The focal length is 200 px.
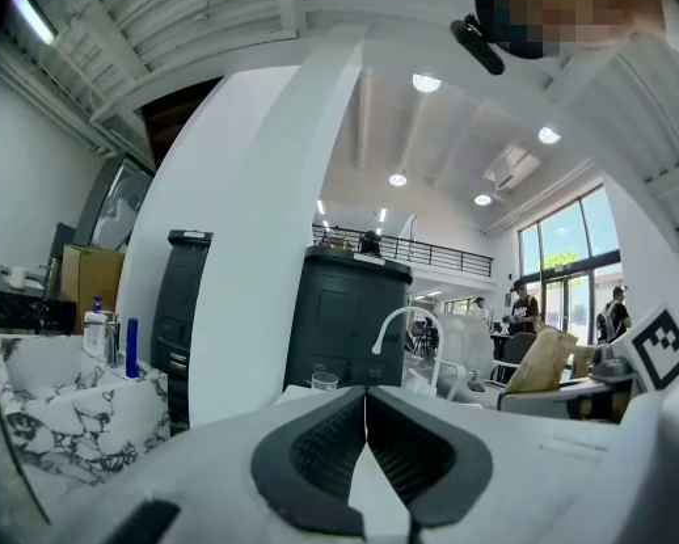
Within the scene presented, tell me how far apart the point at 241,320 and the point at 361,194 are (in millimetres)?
6340

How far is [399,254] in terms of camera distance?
6322 millimetres

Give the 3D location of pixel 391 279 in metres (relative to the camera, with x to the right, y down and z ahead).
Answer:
(0.227, 0.033, 0.854)

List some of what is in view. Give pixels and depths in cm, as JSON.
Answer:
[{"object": "black cabinet", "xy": [345, 320], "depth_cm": 77.6}]

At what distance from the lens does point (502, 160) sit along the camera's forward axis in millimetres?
3982

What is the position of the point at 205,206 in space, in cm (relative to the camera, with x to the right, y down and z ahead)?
(-69.6, -34.5, 93.0)

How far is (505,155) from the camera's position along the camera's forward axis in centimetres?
380.6

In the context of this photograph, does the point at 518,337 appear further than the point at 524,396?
Yes

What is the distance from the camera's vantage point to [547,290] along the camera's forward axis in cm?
399.7

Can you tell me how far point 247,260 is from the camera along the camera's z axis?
50.8cm

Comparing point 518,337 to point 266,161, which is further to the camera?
point 518,337

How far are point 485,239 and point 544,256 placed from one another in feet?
7.490

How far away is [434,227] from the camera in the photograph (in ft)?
20.725

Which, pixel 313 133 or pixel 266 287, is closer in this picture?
pixel 266 287

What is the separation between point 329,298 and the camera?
0.785 metres

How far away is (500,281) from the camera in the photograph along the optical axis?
5.676 meters

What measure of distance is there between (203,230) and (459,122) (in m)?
5.715

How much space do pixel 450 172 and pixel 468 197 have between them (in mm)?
1252
